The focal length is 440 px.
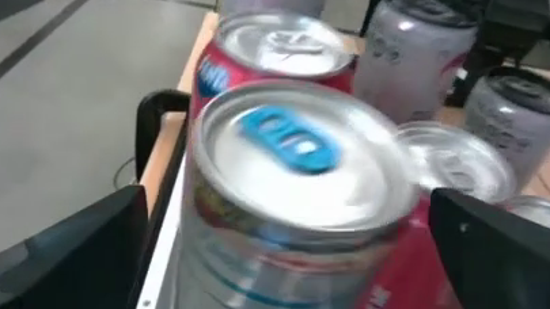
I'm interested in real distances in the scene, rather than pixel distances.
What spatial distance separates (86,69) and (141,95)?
1.076 ft

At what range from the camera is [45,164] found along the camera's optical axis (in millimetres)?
1524

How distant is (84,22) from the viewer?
2.338 meters

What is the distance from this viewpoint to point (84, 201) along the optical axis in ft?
4.719

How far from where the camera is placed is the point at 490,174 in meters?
0.195

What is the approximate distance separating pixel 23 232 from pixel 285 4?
136.7cm

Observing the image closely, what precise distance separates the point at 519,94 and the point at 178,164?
29.4 centimetres

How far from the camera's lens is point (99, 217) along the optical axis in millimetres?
84

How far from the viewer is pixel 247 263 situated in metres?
0.090

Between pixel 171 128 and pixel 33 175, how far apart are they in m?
1.247

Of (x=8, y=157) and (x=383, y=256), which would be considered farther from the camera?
(x=8, y=157)

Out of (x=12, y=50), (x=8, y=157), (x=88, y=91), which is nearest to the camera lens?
(x=8, y=157)

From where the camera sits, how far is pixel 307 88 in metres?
0.117

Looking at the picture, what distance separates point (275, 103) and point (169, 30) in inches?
98.96

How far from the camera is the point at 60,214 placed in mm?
1377

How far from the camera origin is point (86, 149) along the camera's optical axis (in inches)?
63.58

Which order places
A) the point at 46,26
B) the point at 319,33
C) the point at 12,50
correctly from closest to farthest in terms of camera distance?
the point at 319,33, the point at 12,50, the point at 46,26

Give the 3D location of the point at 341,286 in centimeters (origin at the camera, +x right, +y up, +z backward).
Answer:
(1.4, -2.8, -9.5)

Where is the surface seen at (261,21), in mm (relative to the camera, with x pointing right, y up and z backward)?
(-6, 55, -177)

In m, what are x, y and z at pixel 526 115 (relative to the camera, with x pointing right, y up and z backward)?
(0.143, 0.022, -0.258)

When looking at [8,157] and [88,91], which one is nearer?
[8,157]

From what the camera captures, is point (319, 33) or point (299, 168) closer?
point (299, 168)
